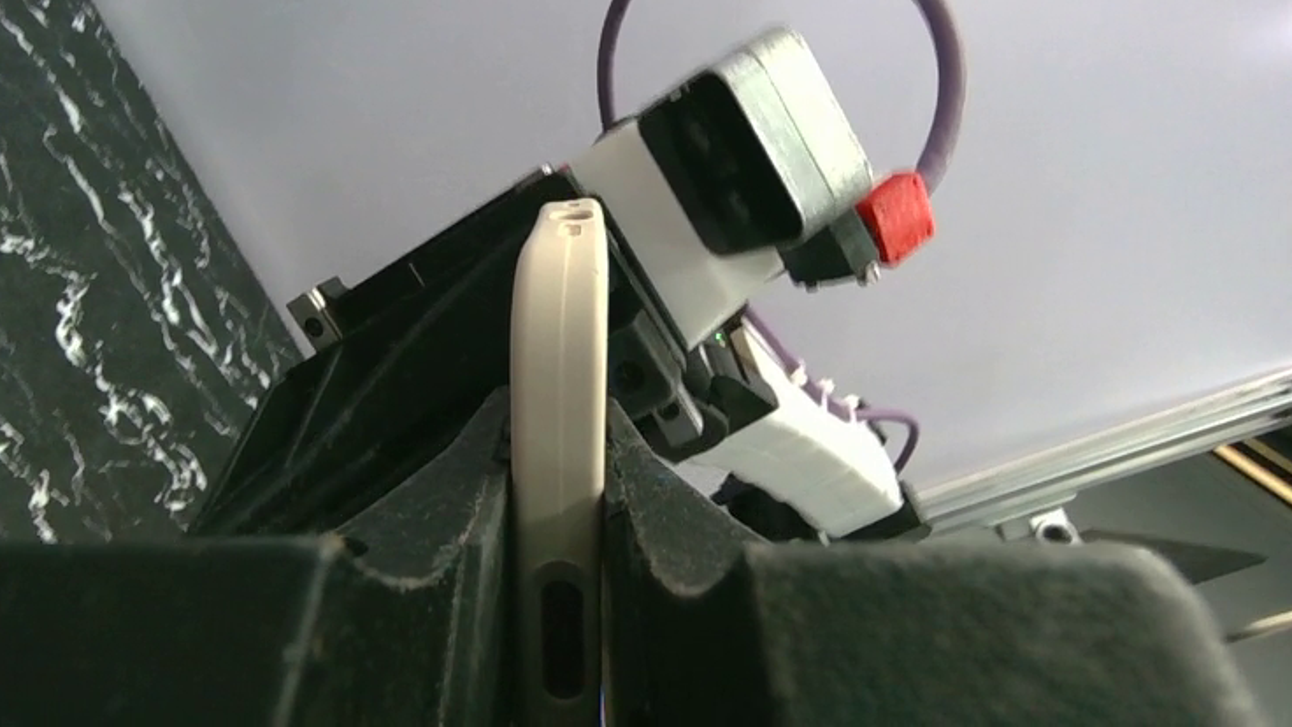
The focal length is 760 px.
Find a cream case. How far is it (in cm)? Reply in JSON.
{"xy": [559, 360], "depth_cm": 10.1}
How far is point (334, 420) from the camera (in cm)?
17.0
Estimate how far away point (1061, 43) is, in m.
0.645
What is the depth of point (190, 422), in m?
0.555
